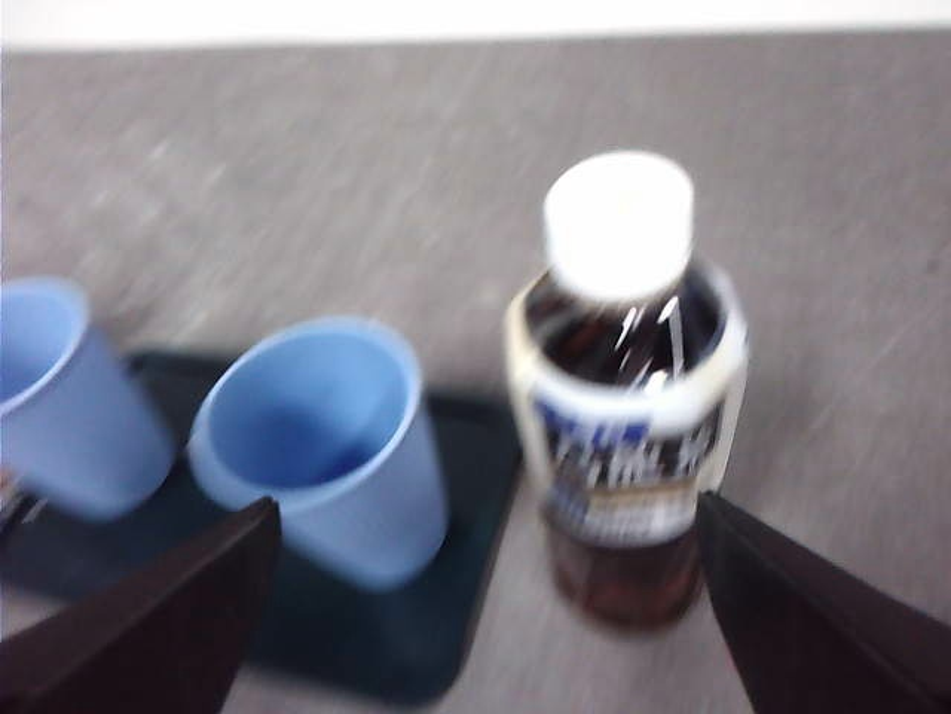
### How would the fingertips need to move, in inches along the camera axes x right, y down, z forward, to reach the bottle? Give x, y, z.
1.2, -1.3, 1.0

